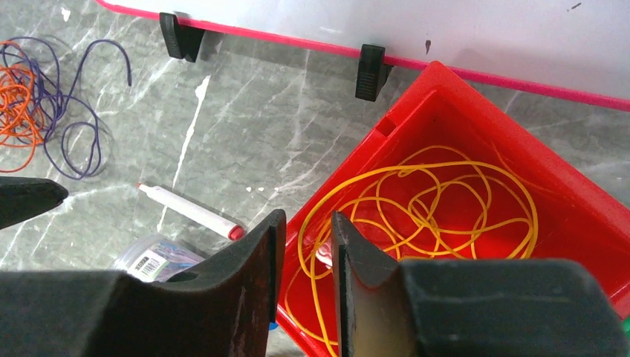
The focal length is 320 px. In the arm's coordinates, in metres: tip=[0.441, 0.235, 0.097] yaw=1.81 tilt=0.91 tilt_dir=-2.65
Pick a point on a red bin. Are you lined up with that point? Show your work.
Red bin: pixel (416, 97)
Spot straight below the gripper: (312, 216)
Gap right in the picture ≈ 0.048 m
Gap up in the picture ≈ 0.052 m
Picture right, in the arm's axes = (cos(yaw), sin(yaw)) = (cos(1.81), sin(1.81)) = (-0.237, 0.972)
Picture up, in the arm's axes = (-sin(yaw), cos(yaw)) = (-0.972, -0.237)
Move = gap right × picture right + gap up × picture up = 0.048 × (-0.237, 0.972) + 0.052 × (-0.972, -0.237) = (-0.062, 0.034) m
New position = tip + move = (0.441, 0.235) + (-0.062, 0.034) = (0.379, 0.269) m
Distance to move = √((-0.062)² + 0.034²) = 0.071 m
Lined up (within 0.02 m)? 0.071 ≥ 0.02, so no
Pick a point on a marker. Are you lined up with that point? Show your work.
Marker: pixel (189, 212)
Spot straight below the gripper: (312, 216)
Gap right in the picture ≈ -0.132 m
Gap up in the picture ≈ -0.011 m
Picture right, in the arm's axes = (cos(yaw), sin(yaw)) = (cos(1.81), sin(1.81)) = (-0.237, 0.972)
Picture up, in the arm's axes = (-sin(yaw), cos(yaw)) = (-0.972, -0.237)
Move = gap right × picture right + gap up × picture up = -0.132 × (-0.237, 0.972) + (-0.011) × (-0.972, -0.237) = (0.042, -0.126) m
New position = tip + move = (0.441, 0.235) + (0.042, -0.126) = (0.483, 0.109) m
Distance to move = √(0.042² + (-0.126)²) = 0.133 m
Lined up (within 0.02 m)? 0.133 ≥ 0.02, so no
